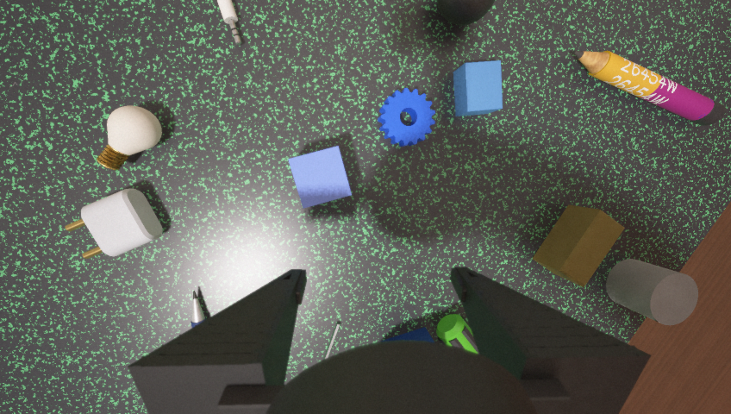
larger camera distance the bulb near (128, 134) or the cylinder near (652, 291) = The cylinder.
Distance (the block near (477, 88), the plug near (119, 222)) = 0.233 meters.
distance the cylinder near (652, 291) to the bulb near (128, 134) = 0.351 meters.
